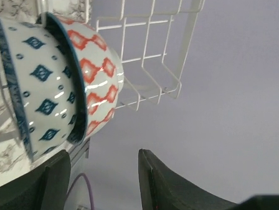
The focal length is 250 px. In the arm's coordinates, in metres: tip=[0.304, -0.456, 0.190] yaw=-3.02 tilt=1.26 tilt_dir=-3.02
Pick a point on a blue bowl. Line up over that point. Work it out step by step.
Blue bowl: pixel (42, 93)
Spot straight below the gripper: (32, 134)
Offset right in the image ~ 0.020 m
Offset up in the image ~ 0.019 m
Image right, in the arm's axes = (cos(yaw), sin(yaw)) = (cos(-3.02), sin(-3.02)) = (-0.993, -0.121)
Image up, in the arm's axes = (-sin(yaw), cos(yaw)) = (0.121, -0.993)
Move = offset right * image right + offset up * image up = 0.020 * (-0.993, -0.121) + 0.019 * (0.121, -0.993) = (-0.018, -0.021) m
New position = tip + move = (0.304, -0.456) + (-0.018, -0.021) = (0.286, -0.477) m
Distance to move = sqrt((-0.018)**2 + (-0.021)**2) = 0.028 m
Already lined up (within 0.02 m)? 0.028 >= 0.02, so no
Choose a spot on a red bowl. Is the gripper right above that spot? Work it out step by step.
Red bowl: pixel (98, 70)
Spot straight below the gripper: (32, 134)
Offset right in the image ~ 0.056 m
Offset up in the image ~ 0.016 m
Image right, in the arm's axes = (cos(yaw), sin(yaw)) = (cos(-3.02), sin(-3.02)) = (-0.993, -0.121)
Image up, in the arm's axes = (-sin(yaw), cos(yaw)) = (0.121, -0.993)
Move = offset right * image right + offset up * image up = 0.056 * (-0.993, -0.121) + 0.016 * (0.121, -0.993) = (-0.054, -0.023) m
New position = tip + move = (0.304, -0.456) + (-0.054, -0.023) = (0.250, -0.479) m
Distance to move = sqrt((-0.054)**2 + (-0.023)**2) = 0.059 m
Lined up (within 0.02 m)? 0.059 >= 0.02, so no
